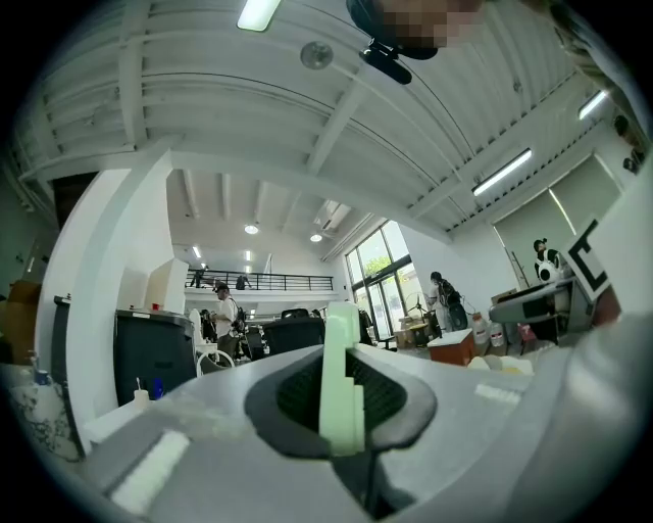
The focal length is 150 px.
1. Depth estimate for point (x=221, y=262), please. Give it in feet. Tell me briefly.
Close to 18.2 ft.
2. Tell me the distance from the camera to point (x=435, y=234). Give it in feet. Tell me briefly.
Depth: 9.2 ft.
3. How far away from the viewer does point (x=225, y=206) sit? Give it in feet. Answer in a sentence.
Its depth is about 17.2 ft.
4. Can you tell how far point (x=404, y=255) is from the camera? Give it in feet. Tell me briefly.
15.2 ft, roughly.
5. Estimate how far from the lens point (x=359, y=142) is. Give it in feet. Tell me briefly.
4.3 ft.
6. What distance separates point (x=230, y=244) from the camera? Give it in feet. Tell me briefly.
Roughly 18.8 ft from the viewpoint.
